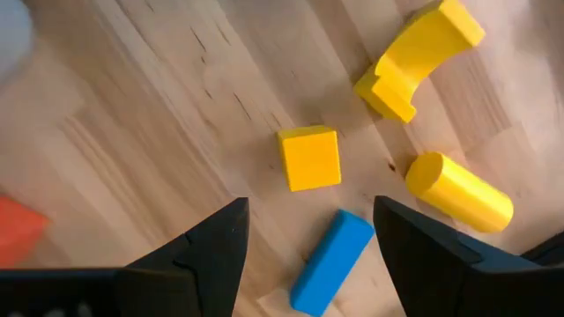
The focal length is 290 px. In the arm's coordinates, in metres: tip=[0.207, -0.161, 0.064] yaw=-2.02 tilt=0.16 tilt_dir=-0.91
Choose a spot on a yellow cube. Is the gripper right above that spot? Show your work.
Yellow cube: pixel (309, 158)
Going straight down, the gripper lands at: (299, 176)
Offset right in the picture ≈ 0.005 m
Offset up in the picture ≈ 0.009 m
Picture right, in the arm's axes = (cos(yaw), sin(yaw)) = (cos(-2.02), sin(-2.02)) = (-0.434, -0.901)
Picture up, in the arm's axes = (-sin(yaw), cos(yaw)) = (0.901, -0.434)
Move = offset right · picture right + offset up · picture up = 0.005 · (-0.434, -0.901) + 0.009 · (0.901, -0.434) = (0.006, -0.008) m
Target = tip + move = (0.207, -0.161) + (0.006, -0.008) = (0.213, -0.169) m
Length of the move = √(0.006² + (-0.008)²) = 0.010 m
Lined up (within 0.02 m)? 0.010 < 0.02, so yes
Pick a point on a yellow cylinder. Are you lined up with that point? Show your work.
Yellow cylinder: pixel (458, 191)
Going straight down, the gripper lands at: (299, 176)
Offset right in the picture ≈ 0.096 m
Offset up in the picture ≈ -0.013 m
Picture right, in the arm's axes = (cos(yaw), sin(yaw)) = (cos(-2.02), sin(-2.02)) = (-0.434, -0.901)
Picture up, in the arm's axes = (-sin(yaw), cos(yaw)) = (0.901, -0.434)
Move = offset right · picture right + offset up · picture up = 0.096 · (-0.434, -0.901) + (-0.013) · (0.901, -0.434) = (-0.053, -0.081) m
Target = tip + move = (0.207, -0.161) + (-0.053, -0.081) = (0.154, -0.242) m
Length of the move = √((-0.053)² + (-0.081)²) = 0.097 m
Lined up (within 0.02 m)? 0.097 ≥ 0.02, so no
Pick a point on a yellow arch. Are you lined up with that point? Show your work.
Yellow arch: pixel (419, 57)
Going straight down, the gripper lands at: (299, 176)
Offset right in the picture ≈ 0.070 m
Offset up in the picture ≈ 0.064 m
Picture right, in the arm's axes = (cos(yaw), sin(yaw)) = (cos(-2.02), sin(-2.02)) = (-0.434, -0.901)
Picture up, in the arm's axes = (-sin(yaw), cos(yaw)) = (0.901, -0.434)
Move = offset right · picture right + offset up · picture up = 0.070 · (-0.434, -0.901) + 0.064 · (0.901, -0.434) = (0.027, -0.091) m
Target = tip + move = (0.207, -0.161) + (0.027, -0.091) = (0.234, -0.252) m
Length of the move = √(0.027² + (-0.091)²) = 0.095 m
Lined up (within 0.02 m)? 0.095 ≥ 0.02, so no
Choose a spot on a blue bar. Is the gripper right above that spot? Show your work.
Blue bar: pixel (332, 261)
Going straight down, the gripper lands at: (299, 176)
Offset right in the picture ≈ 0.025 m
Offset up in the picture ≈ -0.066 m
Picture right, in the arm's axes = (cos(yaw), sin(yaw)) = (cos(-2.02), sin(-2.02)) = (-0.434, -0.901)
Picture up, in the arm's axes = (-sin(yaw), cos(yaw)) = (0.901, -0.434)
Move = offset right · picture right + offset up · picture up = 0.025 · (-0.434, -0.901) + (-0.066) · (0.901, -0.434) = (-0.070, 0.006) m
Target = tip + move = (0.207, -0.161) + (-0.070, 0.006) = (0.137, -0.155) m
Length of the move = √((-0.070)² + 0.006²) = 0.070 m
Lined up (within 0.02 m)? 0.070 ≥ 0.02, so no
